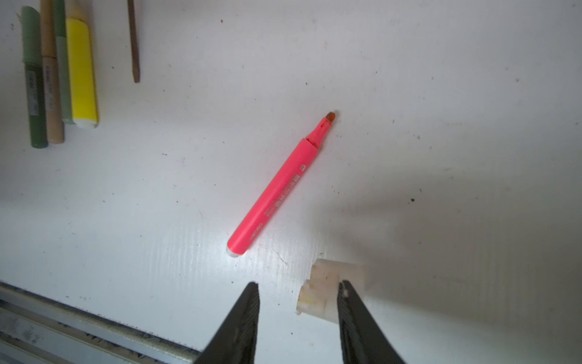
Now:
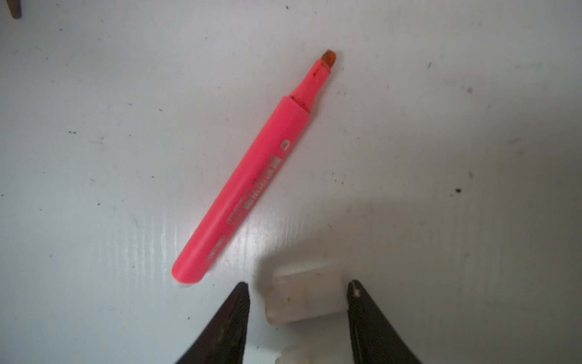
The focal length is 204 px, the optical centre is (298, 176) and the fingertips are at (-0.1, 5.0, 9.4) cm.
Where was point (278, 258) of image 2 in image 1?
[295, 241]
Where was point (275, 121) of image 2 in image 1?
[297, 153]
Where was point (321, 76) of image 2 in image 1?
[325, 127]
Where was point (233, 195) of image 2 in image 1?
[268, 198]
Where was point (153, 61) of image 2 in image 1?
[220, 111]
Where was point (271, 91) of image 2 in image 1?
[294, 133]
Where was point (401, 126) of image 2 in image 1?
[376, 158]
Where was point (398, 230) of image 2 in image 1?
[374, 225]
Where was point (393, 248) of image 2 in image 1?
[372, 237]
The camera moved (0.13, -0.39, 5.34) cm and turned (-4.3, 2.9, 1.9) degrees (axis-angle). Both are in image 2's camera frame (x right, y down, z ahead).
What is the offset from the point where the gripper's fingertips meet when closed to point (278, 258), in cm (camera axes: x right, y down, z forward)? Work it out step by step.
Same point in image 1: (295, 241)
Lens distortion: small
With the camera's turn undone = (295, 241) rotated by (4.3, -2.9, -1.9) degrees = (287, 225)
Parallax in y = 225 − 258 = -33 px
Pixels from centre = 225 − 176 = 49 px
Depth = (focal length × move down − pixels from centre × move ahead) / parallax = (204 × (-0.39) − 49 × 5.34) / (-33) = (-79.56 − 261.66) / (-33) = -341.22 / (-33) = 10.3 cm
Right of the camera ≈ -1.0 cm
Down from the camera ≈ 3.9 cm
From the fingertips = (right, down, depth) − fingertips = (-1.0, 3.9, 10.3) − (-0.1, 5.0, 9.4) = (-0.9, -1.1, 0.9) cm
Between the fingers? maybe
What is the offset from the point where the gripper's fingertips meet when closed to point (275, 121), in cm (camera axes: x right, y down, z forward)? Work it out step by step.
Same point in image 1: (297, 153)
Lens distortion: small, but non-square pixels can throw off triangulation
Estimated depth ≈ 8.5 cm
Right of the camera = (x − centre x) × depth / focal length = (275 − 298) × 8.5 / 204 = -1.0 cm
Down from the camera = (y − centre y) × depth / focal length = (121 − 176) × 8.5 / 204 = -2.3 cm
From the fingertips = (right, down, depth) − fingertips = (-1.0, -2.3, 8.5) − (-0.1, 5.0, 9.4) = (-0.9, -7.3, -0.9) cm
Between the fingers? no
